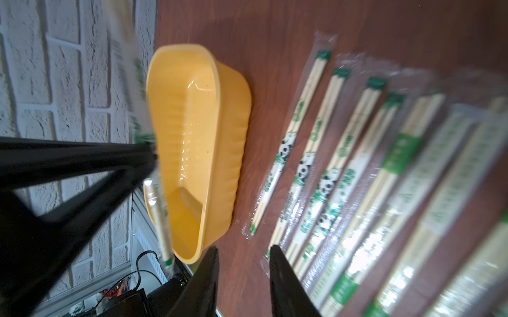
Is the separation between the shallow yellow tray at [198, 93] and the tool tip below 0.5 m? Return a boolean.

True

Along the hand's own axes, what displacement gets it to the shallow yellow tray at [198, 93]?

0.076 m to the left; 0.049 m up; 0.215 m forward

